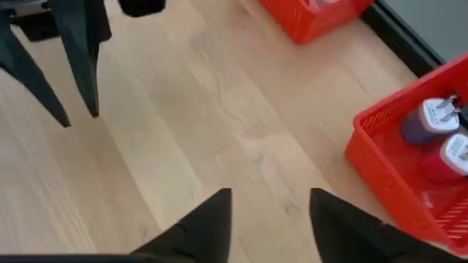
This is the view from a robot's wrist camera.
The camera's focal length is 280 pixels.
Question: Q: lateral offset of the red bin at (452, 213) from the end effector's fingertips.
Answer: 15.7 cm right

